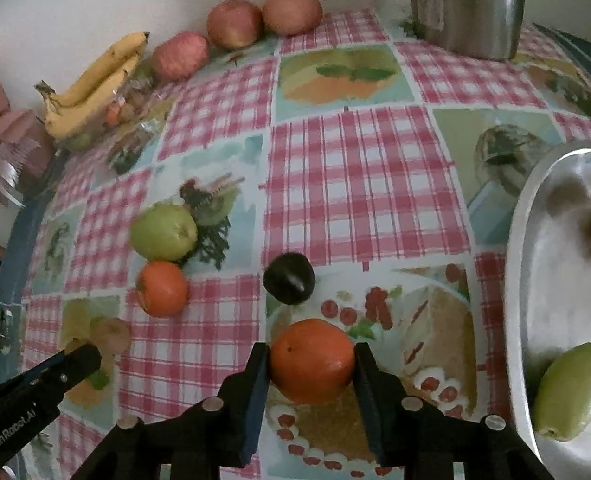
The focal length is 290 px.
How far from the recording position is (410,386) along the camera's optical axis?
0.12 m

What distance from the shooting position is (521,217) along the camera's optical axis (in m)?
0.10

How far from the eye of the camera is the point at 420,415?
63mm

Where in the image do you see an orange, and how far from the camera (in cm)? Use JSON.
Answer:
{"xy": [312, 361], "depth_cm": 9.8}

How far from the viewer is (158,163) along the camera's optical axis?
0.25 m

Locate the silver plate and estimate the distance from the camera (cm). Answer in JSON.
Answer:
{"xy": [537, 256], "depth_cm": 11.8}

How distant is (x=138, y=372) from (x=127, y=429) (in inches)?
5.29

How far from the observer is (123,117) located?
12.72 inches

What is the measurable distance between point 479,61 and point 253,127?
9.18 inches

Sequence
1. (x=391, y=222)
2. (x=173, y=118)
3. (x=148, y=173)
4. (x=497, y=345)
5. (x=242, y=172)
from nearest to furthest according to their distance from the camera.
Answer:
(x=497, y=345) < (x=391, y=222) < (x=242, y=172) < (x=148, y=173) < (x=173, y=118)

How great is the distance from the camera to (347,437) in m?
0.12

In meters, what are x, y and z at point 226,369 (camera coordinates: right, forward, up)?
(-0.041, 0.150, -0.075)

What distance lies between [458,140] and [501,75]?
12.2 cm

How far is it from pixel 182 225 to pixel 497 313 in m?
0.19

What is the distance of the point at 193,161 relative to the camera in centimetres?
23.3

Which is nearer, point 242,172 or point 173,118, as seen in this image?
point 242,172

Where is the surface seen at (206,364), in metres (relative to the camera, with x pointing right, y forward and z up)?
(-0.055, 0.155, -0.074)

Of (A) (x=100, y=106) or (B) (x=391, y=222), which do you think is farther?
(A) (x=100, y=106)

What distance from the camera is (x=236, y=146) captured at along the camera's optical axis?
22.3 cm
